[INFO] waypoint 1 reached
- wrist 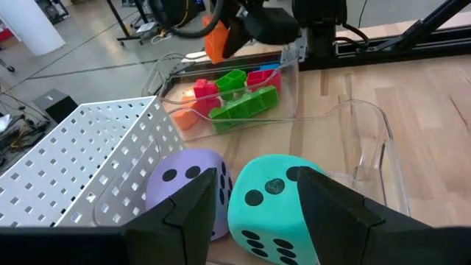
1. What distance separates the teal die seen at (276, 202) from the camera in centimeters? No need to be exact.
20 centimeters.
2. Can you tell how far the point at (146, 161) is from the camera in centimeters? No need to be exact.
29 centimeters.
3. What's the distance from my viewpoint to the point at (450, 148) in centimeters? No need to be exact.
29 centimeters.
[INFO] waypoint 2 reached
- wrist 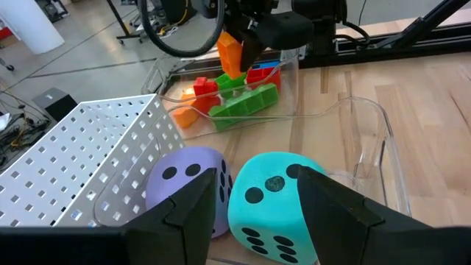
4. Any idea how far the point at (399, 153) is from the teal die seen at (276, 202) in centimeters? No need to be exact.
20 centimeters.
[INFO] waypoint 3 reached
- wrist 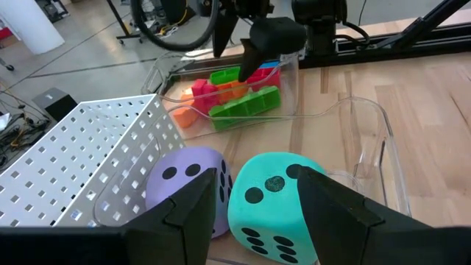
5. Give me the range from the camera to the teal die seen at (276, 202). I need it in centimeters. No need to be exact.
20 centimeters.
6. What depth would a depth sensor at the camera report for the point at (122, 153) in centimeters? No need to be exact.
26 centimeters.
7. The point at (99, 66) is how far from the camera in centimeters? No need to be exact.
373 centimeters.
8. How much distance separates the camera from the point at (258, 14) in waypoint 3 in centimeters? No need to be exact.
30 centimeters.
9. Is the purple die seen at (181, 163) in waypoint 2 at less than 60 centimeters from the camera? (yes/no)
Yes.
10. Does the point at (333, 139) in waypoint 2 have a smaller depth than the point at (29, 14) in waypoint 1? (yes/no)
Yes.
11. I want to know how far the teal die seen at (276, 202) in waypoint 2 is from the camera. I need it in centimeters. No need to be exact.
20 centimeters.
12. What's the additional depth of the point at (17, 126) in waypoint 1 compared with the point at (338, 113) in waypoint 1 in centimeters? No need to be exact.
240 centimeters.
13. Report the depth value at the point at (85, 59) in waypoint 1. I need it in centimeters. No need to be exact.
428 centimeters.
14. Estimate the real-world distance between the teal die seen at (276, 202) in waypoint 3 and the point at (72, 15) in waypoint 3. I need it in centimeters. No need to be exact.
759 centimeters.
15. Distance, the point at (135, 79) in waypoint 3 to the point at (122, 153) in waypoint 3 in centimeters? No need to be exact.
308 centimeters.
